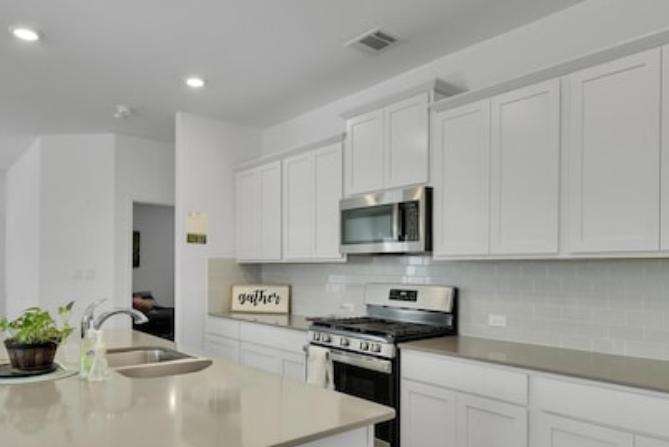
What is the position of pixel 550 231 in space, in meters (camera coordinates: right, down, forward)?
(1.01, 0.05, 2.44)

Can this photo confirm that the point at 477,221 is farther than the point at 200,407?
Yes

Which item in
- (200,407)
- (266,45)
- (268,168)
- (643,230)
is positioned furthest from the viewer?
(268,168)

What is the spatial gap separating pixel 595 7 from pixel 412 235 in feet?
4.74

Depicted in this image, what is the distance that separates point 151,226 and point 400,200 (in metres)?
5.30

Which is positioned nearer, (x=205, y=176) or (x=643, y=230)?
(x=643, y=230)

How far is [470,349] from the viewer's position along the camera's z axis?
8.25 feet

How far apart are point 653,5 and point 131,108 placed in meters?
3.66

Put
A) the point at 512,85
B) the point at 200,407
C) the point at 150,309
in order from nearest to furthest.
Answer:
the point at 200,407 → the point at 512,85 → the point at 150,309

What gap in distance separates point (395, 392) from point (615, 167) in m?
1.48

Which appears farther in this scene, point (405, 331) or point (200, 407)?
point (405, 331)

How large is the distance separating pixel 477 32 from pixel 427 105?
484mm

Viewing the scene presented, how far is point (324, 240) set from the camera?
3.71 m

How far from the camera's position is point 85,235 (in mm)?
4973

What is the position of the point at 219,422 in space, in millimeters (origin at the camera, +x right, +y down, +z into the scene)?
(-306, 530, 1257)

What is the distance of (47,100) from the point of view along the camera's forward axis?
3.99m

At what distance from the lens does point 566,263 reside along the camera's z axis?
265 centimetres

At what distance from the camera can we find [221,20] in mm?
2805

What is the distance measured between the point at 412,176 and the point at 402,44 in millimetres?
799

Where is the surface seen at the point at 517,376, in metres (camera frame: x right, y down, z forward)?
(0.79, 0.67, 2.18)

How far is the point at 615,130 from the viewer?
89.5 inches

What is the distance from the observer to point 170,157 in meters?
5.45

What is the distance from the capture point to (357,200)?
341 cm
